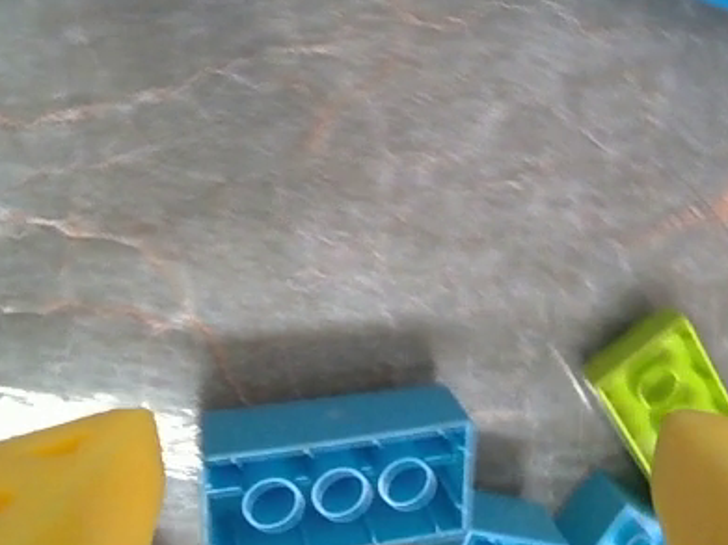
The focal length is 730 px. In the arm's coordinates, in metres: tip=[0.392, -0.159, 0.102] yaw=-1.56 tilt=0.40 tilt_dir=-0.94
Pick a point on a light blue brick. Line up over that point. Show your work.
Light blue brick: at (337, 478)
Where the gripper would land: (288, 240)
Gap right in the picture ≈ 0.005 m
Gap up in the picture ≈ -0.055 m
Picture right, in the arm's axes = (cos(yaw), sin(yaw)) = (cos(-1.56), sin(-1.56)) = (0.011, -1.000)
Picture up, in the arm's axes = (-sin(yaw), cos(yaw)) = (1.000, 0.011)
Move = gap right × picture right + gap up × picture up = 0.005 × (0.011, -1.000) + (-0.055) × (1.000, 0.011) = (-0.055, -0.006) m
Goal = tip + move = (0.392, -0.159) + (-0.055, -0.006) = (0.337, -0.165) m
Length of the move = √((-0.055)² + (-0.006)²) = 0.055 m
Already lined up (within 0.02 m)? 0.055 ≥ 0.02, so no
